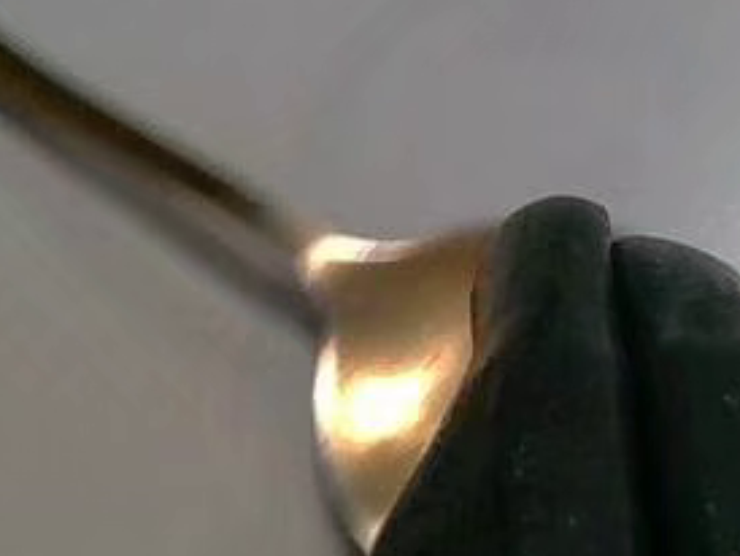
the camera and the point at 722,168 less than 0.06 m apart? Reply YES or NO.
NO
Which is nearer to the camera, would you say: the point at 284,222 or the point at 722,363?
For the point at 284,222 versus the point at 722,363, closer to the camera is the point at 722,363.
Need depth of the point at 171,460 from the camera. (Unit: metres)
The depth of the point at 171,460 is 0.133 m.
